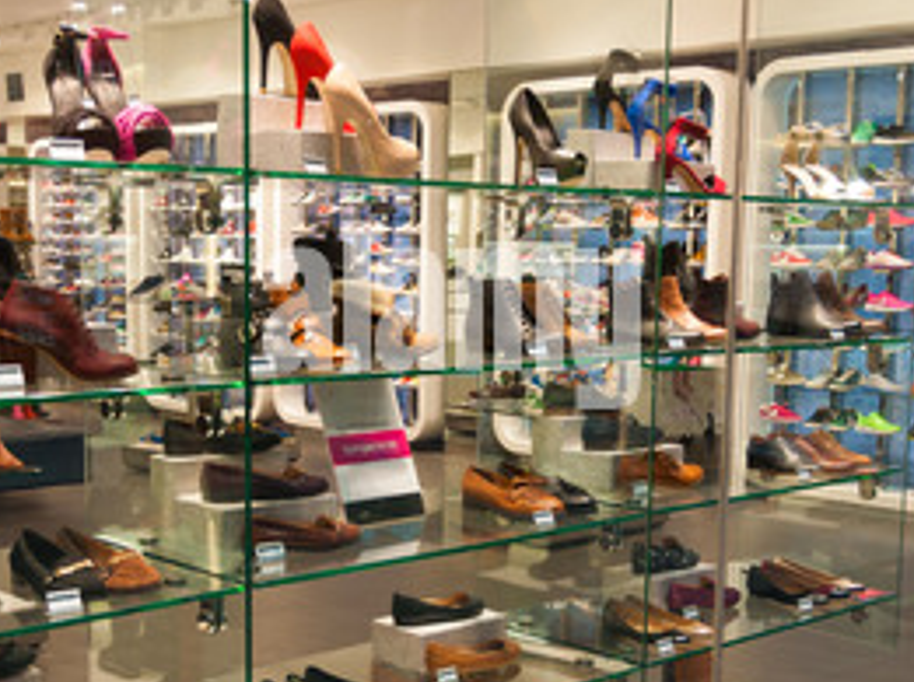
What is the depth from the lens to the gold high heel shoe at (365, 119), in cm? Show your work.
Opposite edges: (326, 76), (414, 177)
Actual span across the view ≈ 31.2 cm
Apparent span = sqrt((414 - 326)^2 + (177 - 76)^2) = 134 px
Focal length ≈ 1110 px
Depth = focal length * actual span / apparent span = 1110 * 31.2 / 134 = 258.4 cm
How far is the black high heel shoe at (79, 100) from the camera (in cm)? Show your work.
Opposite edges: (97, 26), (97, 158)
Actual span across the view ≈ 28.3 cm
Apparent span = 158 - 26 = 132 px
Depth = focal length * actual span / apparent span = 1110 * 28.3 / 132 = 238.0 cm
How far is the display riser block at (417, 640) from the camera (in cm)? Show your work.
Opposite edges: (371, 644), (507, 636)
Actual span across the view ≈ 37.0 cm
Apparent span = sqrt((507 - 371)^2 + (644 - 636)^2) = 136 px
Depth = focal length * actual span / apparent span = 1110 * 37.0 / 136 = 302.0 cm
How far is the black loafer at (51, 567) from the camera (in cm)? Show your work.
Opposite edges: (11, 545), (104, 593)
Actual span across the view ≈ 22.3 cm
Apparent span = sqrt((104 - 11)^2 + (593 - 545)^2) = 105 px
Depth = focal length * actual span / apparent span = 1110 * 22.3 / 105 = 235.7 cm
